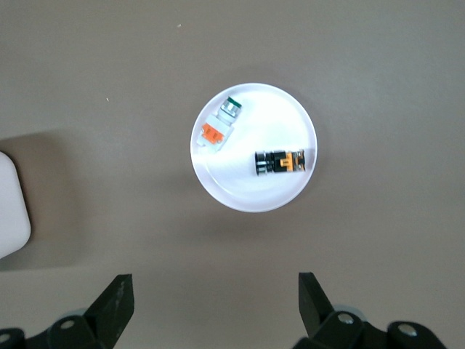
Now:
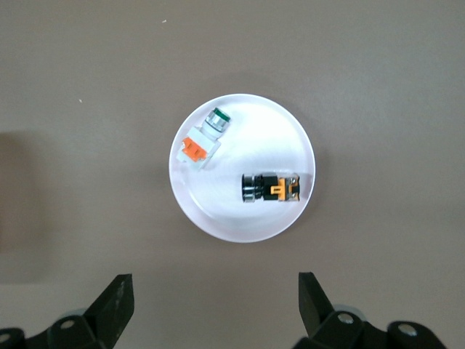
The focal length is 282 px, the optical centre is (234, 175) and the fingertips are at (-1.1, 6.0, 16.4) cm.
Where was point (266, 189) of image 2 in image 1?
[276, 163]
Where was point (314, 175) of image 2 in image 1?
[316, 149]
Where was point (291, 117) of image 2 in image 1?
[294, 100]
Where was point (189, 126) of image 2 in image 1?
[206, 114]
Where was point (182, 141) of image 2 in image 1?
[201, 127]
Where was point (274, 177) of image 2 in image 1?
[282, 152]
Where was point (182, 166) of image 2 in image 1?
[202, 150]
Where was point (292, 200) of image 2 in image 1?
[299, 170]
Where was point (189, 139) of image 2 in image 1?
[207, 125]
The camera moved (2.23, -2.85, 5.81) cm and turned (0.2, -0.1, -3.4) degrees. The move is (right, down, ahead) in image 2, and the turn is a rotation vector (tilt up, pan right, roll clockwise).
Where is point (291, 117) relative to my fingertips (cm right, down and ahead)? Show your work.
Same point in image 1: (294, 100)
Lens distortion: small
Corrected for the turn = (294, 100) rotated by (-0.2, 0.1, 3.4) degrees = (299, 105)
Parallax in y = 105 - 117 = -12 px
Pixels from centre = 105 - 175 = -70 px
Depth = (focal length * move down - pixels from centre * move ahead) / parallax = (282 * (-2.85) - (-70) * 5.81) / (-12) = (-803.7 - (-406.7)) / (-12) = -397 / (-12) = 33.1 cm
Right of the camera = (x - centre x) * depth / focal length = (291 - 234) * 33.1 / 282 = 6.7 cm
Down from the camera = (y - centre y) * depth / focal length = (117 - 175) * 33.1 / 282 = -6.8 cm
From the fingertips = (right, down, depth) - fingertips = (6.7, -6.8, 33.1) - (-1.1, 6.0, 16.4) = (7.8, -12.8, 16.7) cm
Would the fingertips close on that exact spot? no
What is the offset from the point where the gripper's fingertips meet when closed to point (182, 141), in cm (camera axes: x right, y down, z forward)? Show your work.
Same point in image 1: (201, 127)
Lens distortion: small
Corrected for the turn = (201, 127) rotated by (-0.2, 0.1, 3.4) degrees = (204, 126)
Parallax in x = 204 - 182 = 22 px
Pixels from centre = 204 - 234 = -30 px
Depth = (focal length * move right - pixels from centre * move ahead) / parallax = (282 * 2.23 - (-30) * 5.81) / 22 = (628.86 - (-174.3)) / 22 = 803.16 / 22 = 36.5 cm
Right of the camera = (x - centre x) * depth / focal length = (182 - 234) * 36.5 / 282 = -6.7 cm
Down from the camera = (y - centre y) * depth / focal length = (141 - 175) * 36.5 / 282 = -4.4 cm
From the fingertips = (right, down, depth) - fingertips = (-6.7, -4.4, 36.5) - (-1.1, 6.0, 16.4) = (-5.6, -10.4, 20.1) cm
Would the fingertips close on that exact spot? no
